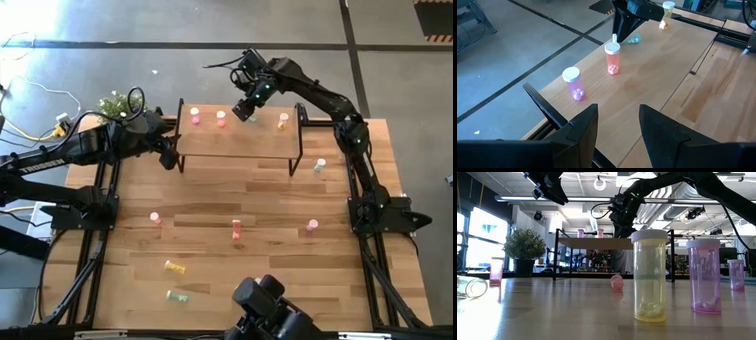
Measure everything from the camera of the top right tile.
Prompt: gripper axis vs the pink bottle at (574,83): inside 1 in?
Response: No.

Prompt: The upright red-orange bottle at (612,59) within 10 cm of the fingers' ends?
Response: No.

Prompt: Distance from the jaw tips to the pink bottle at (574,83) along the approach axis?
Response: 12.0 cm.

